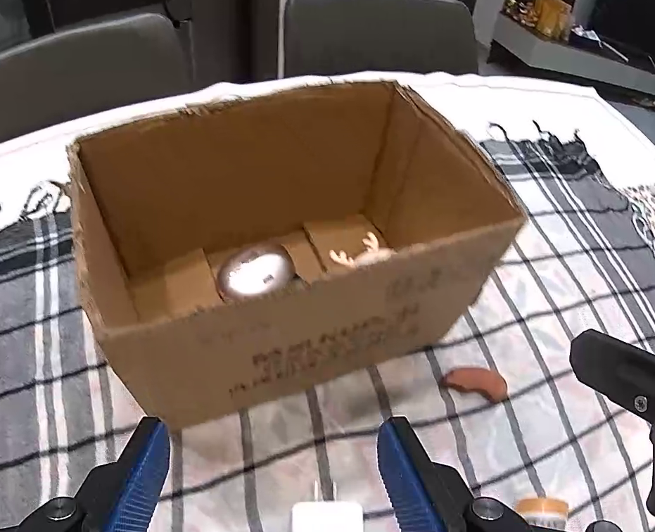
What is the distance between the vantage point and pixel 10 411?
25.3 cm

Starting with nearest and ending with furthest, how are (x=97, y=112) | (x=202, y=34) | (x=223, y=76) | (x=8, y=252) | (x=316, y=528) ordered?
1. (x=316, y=528)
2. (x=8, y=252)
3. (x=97, y=112)
4. (x=202, y=34)
5. (x=223, y=76)

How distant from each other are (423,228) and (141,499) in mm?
287

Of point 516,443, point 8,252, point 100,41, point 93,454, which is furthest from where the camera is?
point 100,41

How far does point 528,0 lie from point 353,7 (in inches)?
96.22

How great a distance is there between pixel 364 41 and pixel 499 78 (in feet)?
0.85

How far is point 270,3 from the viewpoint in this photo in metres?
1.21

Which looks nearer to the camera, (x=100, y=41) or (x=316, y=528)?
(x=316, y=528)

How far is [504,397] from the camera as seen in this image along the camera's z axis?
0.32 meters

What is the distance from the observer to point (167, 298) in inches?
12.66

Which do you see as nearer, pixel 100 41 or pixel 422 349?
pixel 422 349

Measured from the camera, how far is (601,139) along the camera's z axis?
637 mm

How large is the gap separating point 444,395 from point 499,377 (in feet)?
0.16

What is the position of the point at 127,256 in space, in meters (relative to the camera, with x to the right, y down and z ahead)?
(-0.155, -0.010, 0.313)

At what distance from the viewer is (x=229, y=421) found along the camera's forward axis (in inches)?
11.03

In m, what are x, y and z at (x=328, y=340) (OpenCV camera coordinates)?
(0.001, 0.041, 0.237)

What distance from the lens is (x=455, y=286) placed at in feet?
0.82

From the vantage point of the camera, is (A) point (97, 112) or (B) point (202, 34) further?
(B) point (202, 34)

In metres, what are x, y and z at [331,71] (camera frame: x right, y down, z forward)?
(0.013, -0.309, 0.638)

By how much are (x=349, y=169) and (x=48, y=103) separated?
0.44 m

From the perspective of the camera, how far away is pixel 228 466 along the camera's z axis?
26.1 cm

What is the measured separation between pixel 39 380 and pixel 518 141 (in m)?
0.64

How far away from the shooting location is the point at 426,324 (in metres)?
0.29
